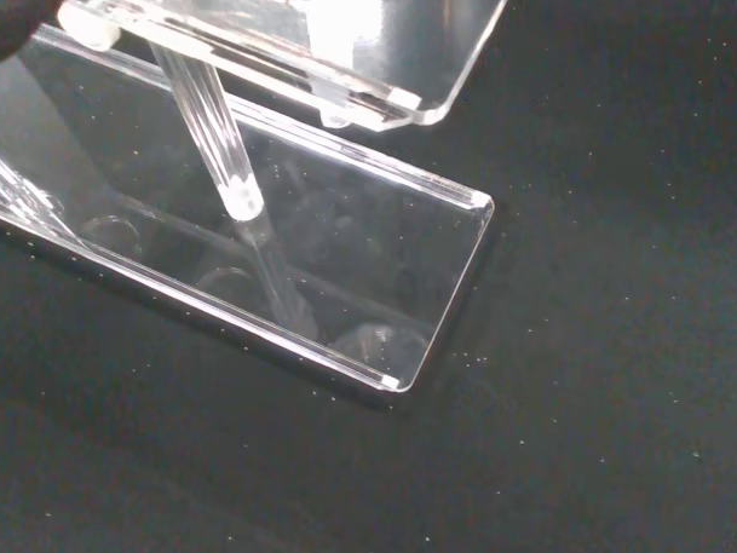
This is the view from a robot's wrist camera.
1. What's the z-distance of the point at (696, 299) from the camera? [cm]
approximately 30.2 cm
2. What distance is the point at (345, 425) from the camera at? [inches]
approximately 11.3 in
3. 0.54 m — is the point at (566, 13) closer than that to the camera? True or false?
true
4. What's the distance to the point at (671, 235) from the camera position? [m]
approximately 0.313 m
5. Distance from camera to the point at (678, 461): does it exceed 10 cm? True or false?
true
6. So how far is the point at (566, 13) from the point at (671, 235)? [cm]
approximately 12.4 cm
